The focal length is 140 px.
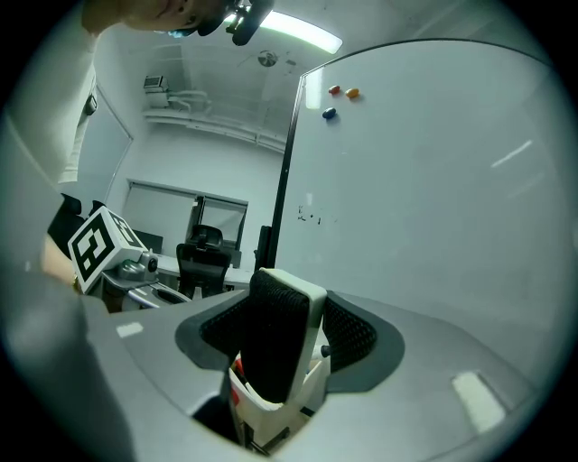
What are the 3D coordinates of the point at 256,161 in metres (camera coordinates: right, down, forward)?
(-0.567, -1.121, 2.176)

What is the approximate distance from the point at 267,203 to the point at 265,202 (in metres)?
0.033

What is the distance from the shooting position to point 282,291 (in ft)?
0.276

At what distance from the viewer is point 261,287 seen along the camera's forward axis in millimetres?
95

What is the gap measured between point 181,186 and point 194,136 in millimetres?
908

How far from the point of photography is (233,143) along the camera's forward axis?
80.06 inches

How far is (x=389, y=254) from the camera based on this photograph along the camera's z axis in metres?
0.131

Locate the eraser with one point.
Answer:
(275, 338)

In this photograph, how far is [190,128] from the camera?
1.755 m

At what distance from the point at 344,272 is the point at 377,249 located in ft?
0.158

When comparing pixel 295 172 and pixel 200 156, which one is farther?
pixel 200 156

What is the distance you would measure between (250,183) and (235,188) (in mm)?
260

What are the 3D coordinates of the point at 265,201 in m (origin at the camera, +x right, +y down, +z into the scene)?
(-0.397, -0.409, 2.211)

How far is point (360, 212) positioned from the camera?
161mm

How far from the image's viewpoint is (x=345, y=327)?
6.9 cm

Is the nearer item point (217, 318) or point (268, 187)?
point (217, 318)

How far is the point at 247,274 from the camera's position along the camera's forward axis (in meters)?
1.606

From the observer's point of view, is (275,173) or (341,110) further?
(275,173)

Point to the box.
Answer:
(272,418)
